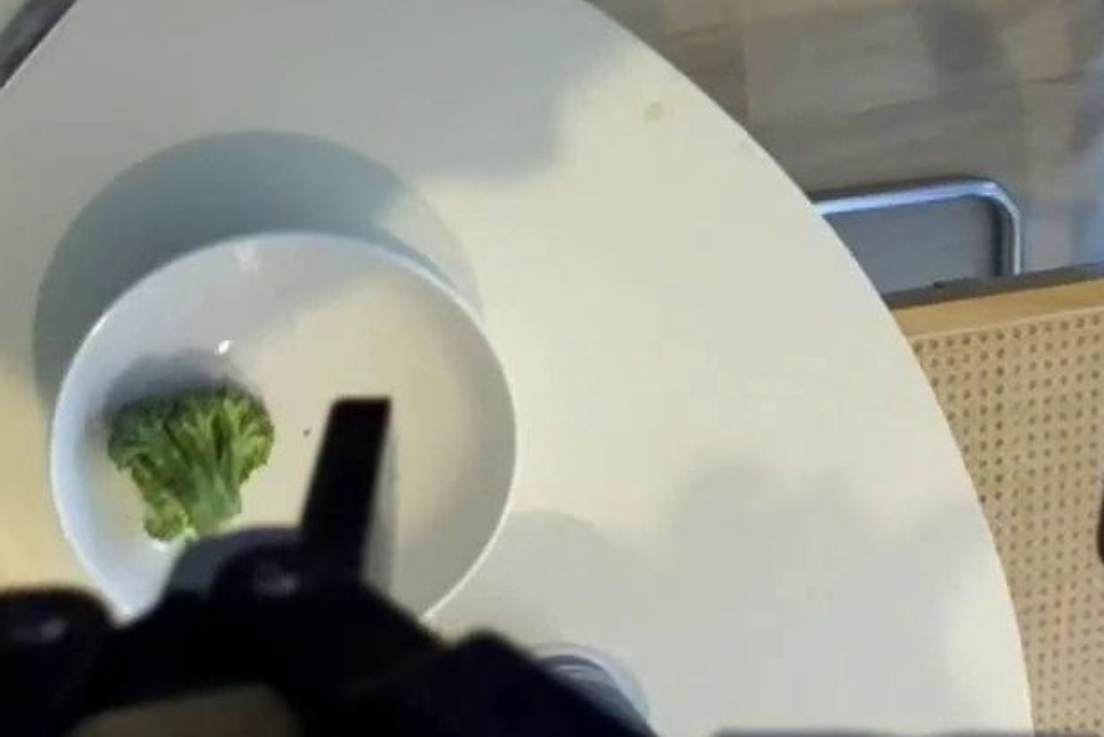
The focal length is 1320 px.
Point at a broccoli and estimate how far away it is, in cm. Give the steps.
Position in the image: (188, 444)
Endpoints: (128, 474), (269, 452)
Span in pixels = sqrt((269 - 128)^2 + (474 - 452)^2) = 143 px
Actual span ≈ 5.6 cm
Distance = focal length * actual span / span in pixels = 1320 * 5.6 / 143 = 51.7 cm
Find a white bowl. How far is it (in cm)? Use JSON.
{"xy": [308, 318], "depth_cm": 54.6}
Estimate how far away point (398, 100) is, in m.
0.54
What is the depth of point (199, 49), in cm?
51.2
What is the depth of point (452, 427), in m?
0.56
